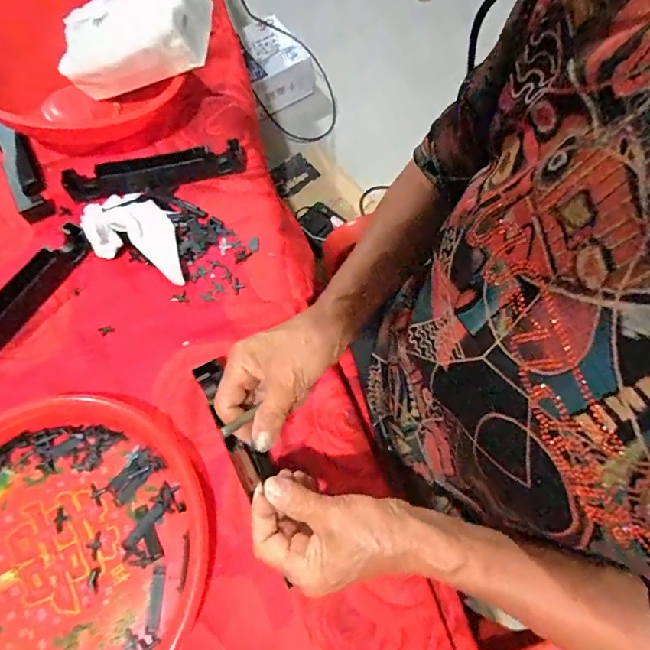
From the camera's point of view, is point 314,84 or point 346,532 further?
point 314,84

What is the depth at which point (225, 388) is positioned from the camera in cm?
33.8

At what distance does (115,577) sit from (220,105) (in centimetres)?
54.1

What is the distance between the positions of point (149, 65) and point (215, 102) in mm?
97

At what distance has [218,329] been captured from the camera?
45.8 centimetres

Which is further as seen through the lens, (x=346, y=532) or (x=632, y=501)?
(x=346, y=532)

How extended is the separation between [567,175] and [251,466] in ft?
1.06

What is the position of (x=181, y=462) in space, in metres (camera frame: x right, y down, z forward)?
(-0.126, 0.121, 0.403)

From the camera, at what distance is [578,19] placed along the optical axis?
0.22 metres

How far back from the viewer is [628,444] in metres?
0.20

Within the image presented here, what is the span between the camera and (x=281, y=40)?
1.23 meters

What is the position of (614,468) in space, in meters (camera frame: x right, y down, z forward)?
(0.131, 0.065, 0.207)

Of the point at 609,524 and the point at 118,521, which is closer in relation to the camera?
the point at 609,524

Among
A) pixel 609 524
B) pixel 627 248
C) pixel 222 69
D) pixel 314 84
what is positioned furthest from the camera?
pixel 314 84

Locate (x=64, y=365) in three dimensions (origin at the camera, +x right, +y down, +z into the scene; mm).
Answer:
(-249, 38, 438)

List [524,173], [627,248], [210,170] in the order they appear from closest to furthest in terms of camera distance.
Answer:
1. [627,248]
2. [524,173]
3. [210,170]

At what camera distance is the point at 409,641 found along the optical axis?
0.35 meters

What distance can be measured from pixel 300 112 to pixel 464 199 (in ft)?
3.83

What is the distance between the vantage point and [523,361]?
245mm

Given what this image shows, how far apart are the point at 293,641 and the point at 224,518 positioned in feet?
0.35

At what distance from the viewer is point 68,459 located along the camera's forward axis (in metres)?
0.41

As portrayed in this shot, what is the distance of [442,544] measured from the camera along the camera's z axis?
0.29 m

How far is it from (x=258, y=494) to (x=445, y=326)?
0.17 metres
